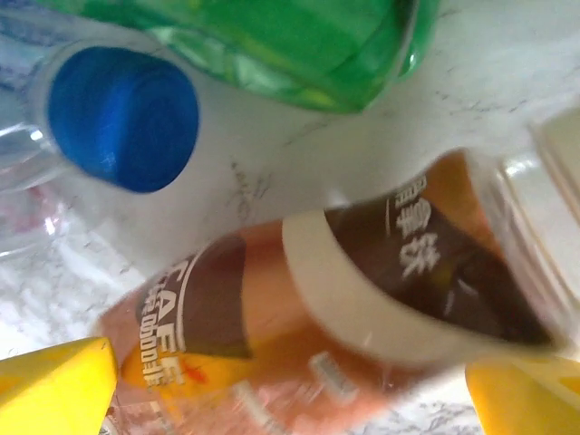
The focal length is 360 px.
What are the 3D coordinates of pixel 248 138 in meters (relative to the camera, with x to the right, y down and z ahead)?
(-0.012, -0.025, 0.107)

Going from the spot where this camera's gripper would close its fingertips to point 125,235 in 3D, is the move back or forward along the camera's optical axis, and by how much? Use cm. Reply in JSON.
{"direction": "forward", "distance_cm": 6.6}

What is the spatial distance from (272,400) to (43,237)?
0.604 feet

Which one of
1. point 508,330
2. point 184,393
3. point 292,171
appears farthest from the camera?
point 292,171

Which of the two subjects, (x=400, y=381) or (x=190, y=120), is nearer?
(x=400, y=381)

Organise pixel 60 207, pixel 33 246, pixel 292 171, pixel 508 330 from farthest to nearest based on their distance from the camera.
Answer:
1. pixel 33 246
2. pixel 60 207
3. pixel 292 171
4. pixel 508 330

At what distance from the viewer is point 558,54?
6.7 centimetres

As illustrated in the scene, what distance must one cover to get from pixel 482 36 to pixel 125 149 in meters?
0.078

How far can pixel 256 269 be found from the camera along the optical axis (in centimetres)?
7.5

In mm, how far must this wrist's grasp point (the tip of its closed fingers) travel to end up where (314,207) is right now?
43

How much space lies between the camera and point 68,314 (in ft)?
0.742

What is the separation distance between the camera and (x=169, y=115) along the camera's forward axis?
0.274 ft

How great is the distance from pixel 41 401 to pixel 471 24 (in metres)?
0.113

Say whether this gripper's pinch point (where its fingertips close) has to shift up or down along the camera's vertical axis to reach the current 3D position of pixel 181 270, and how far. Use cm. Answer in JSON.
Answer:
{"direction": "up", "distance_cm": 2.4}

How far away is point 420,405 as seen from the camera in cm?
12.4

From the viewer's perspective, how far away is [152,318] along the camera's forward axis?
85 mm

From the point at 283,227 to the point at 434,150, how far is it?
0.134 feet

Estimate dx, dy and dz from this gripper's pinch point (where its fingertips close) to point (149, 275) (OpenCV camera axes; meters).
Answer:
(-0.066, -0.011, 0.072)

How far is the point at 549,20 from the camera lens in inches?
2.59

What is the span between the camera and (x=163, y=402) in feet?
0.270

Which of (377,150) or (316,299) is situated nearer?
(316,299)

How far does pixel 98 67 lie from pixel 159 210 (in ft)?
0.245

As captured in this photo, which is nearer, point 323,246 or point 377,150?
point 323,246

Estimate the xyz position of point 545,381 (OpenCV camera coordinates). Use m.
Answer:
(0.049, 0.031, 0.068)

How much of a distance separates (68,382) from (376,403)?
64mm

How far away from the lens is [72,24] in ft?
0.377

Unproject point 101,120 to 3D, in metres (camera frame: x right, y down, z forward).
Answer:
(-0.039, -0.021, 0.073)
